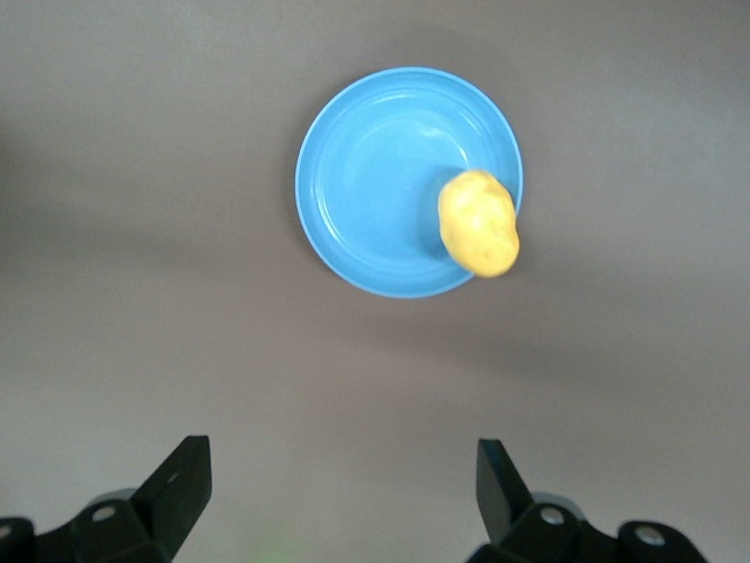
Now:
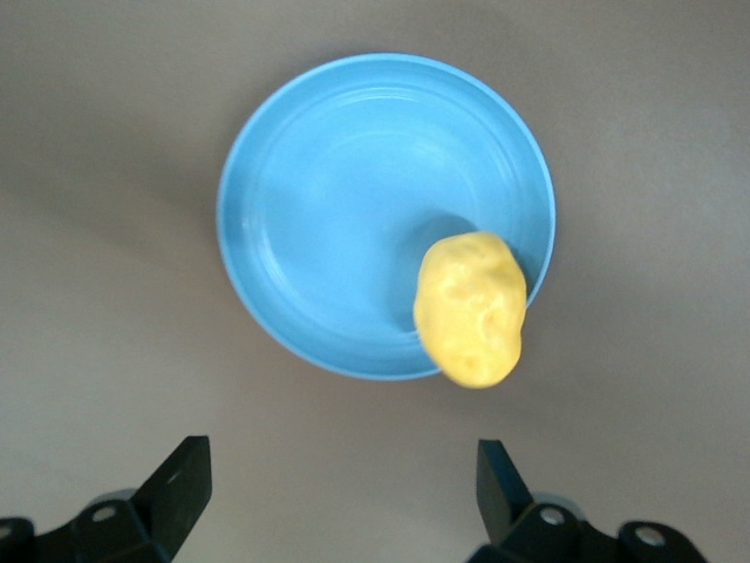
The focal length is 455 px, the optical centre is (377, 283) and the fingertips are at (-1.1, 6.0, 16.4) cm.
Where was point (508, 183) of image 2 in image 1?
[482, 137]
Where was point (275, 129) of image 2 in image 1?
[324, 133]
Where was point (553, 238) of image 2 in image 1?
[521, 162]
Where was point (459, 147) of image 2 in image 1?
[445, 120]
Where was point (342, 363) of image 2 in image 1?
[400, 290]
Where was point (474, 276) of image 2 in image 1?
[475, 196]
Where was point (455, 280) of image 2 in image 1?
[464, 202]
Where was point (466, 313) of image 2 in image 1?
[477, 221]
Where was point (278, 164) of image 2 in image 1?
[328, 156]
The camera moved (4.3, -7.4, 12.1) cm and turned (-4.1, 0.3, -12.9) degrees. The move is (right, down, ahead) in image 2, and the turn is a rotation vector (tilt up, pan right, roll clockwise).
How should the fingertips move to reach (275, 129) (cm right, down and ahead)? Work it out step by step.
In image 1: (324, 133)
Lens distortion: small
Corrected for the turn = (324, 133) rotated by (4.1, -0.3, 12.9) degrees = (360, 87)
Disparity in x = 360 - 275 = 85 px
Pixels from centre = 360 - 377 = -17 px
Depth = (focal length * move right - pixels from centre * move ahead) / disparity = (455 * 4.3 - (-17) * 12.1) / 85 = (1956.5 - (-205.7)) / 85 = 2162.2 / 85 = 25.4 cm
Right of the camera = (x - centre x) * depth / focal length = (275 - 377) * 25.4 / 455 = -5.7 cm
Down from the camera = (y - centre y) * depth / focal length = (129 - 283) * 25.4 / 455 = -8.6 cm
From the fingertips = (right, down, depth) - fingertips = (-5.7, -8.6, 25.4) - (-1.1, 6.0, 16.4) = (-4.6, -14.6, 9.0) cm
If I closed now, would that point be between the fingertips? no
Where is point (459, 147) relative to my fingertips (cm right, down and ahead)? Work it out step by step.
In image 1: (445, 120)
Lens distortion: small
Corrected for the turn = (445, 120) rotated by (4.1, -0.3, 12.9) degrees = (484, 103)
Disparity in y = 103 - 147 = -44 px
Pixels from centre = 103 - 283 = -180 px
Depth = (focal length * move down - pixels from centre * move ahead) / disparity = (455 * (-7.4) - (-180) * 12.1) / (-44) = (-3367 - (-2178)) / (-44) = -1189 / (-44) = 27.0 cm
Right of the camera = (x - centre x) * depth / focal length = (459 - 377) * 27.0 / 455 = 4.9 cm
Down from the camera = (y - centre y) * depth / focal length = (147 - 283) * 27.0 / 455 = -8.1 cm
From the fingertips = (right, down, depth) - fingertips = (4.9, -8.1, 27.0) - (-1.1, 6.0, 16.4) = (6.0, -14.1, 10.6) cm
If I closed now, would that point be between the fingertips? no
